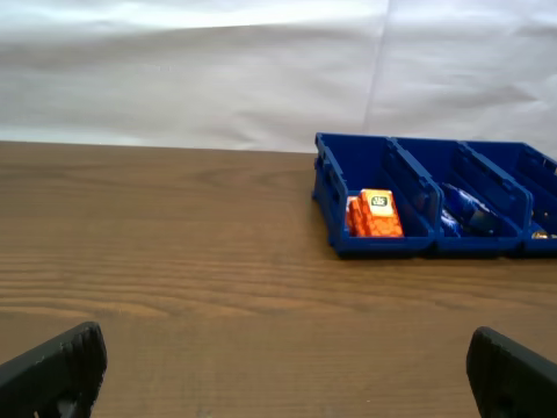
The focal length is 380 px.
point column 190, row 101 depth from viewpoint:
22.1 in
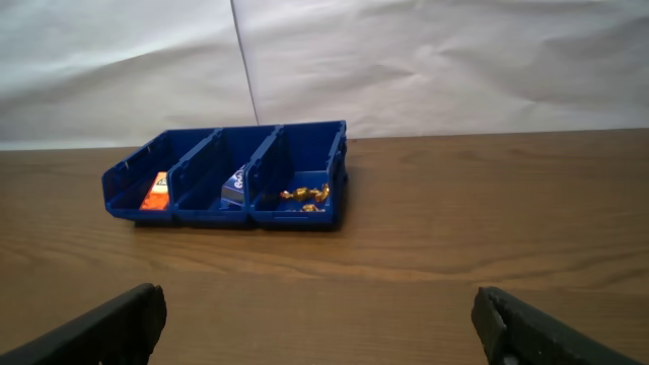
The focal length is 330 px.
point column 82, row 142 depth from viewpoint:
29.5 in
